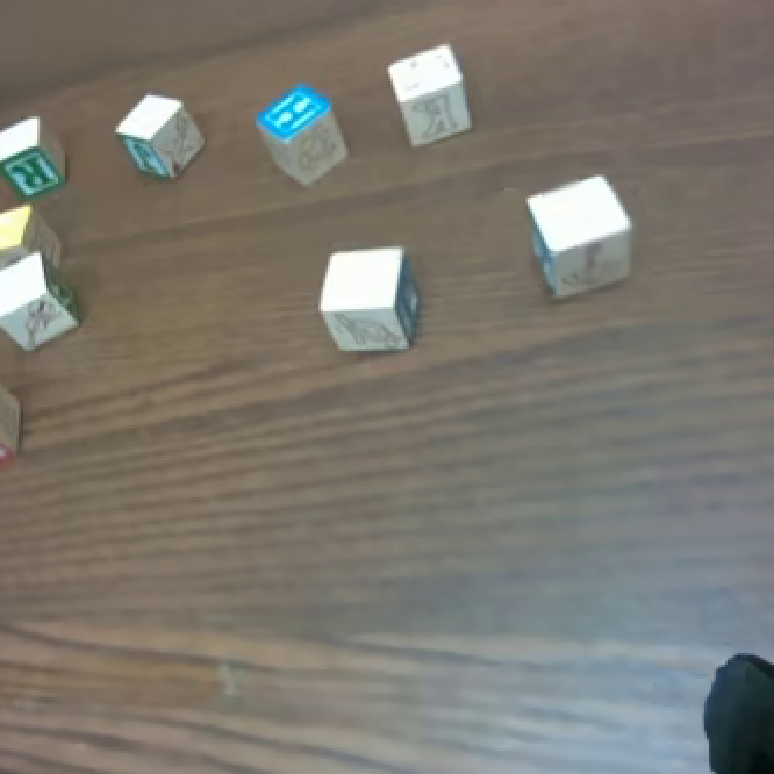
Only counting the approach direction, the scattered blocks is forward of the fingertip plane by 21.0 cm.
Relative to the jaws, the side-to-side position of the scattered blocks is 0.6 cm to the right.
